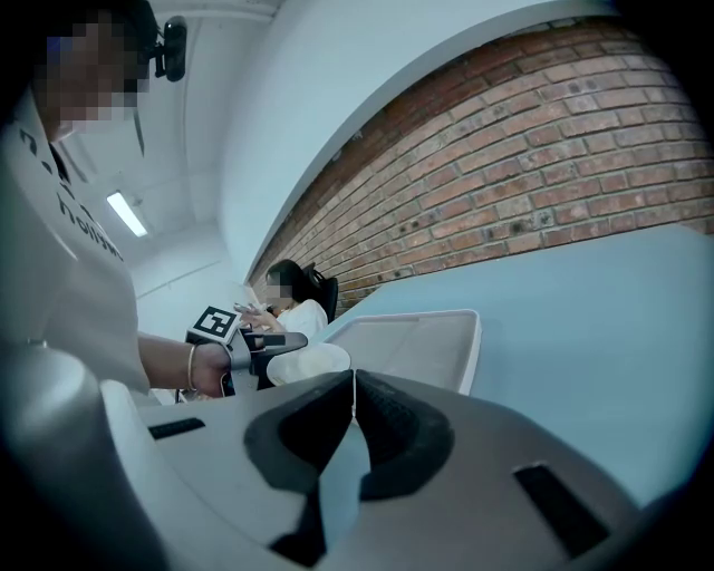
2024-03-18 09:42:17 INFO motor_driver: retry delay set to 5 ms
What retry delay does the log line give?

5 ms

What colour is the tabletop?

The tabletop is light blue.

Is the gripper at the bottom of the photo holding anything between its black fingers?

No, its black fingers don't appear to be holding anything.

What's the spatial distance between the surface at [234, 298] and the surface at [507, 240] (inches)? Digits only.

155.2

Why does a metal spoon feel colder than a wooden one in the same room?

Metal conducts heat away from your hand faster than wood does.

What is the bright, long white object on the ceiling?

It is a ceiling light that is switched on.

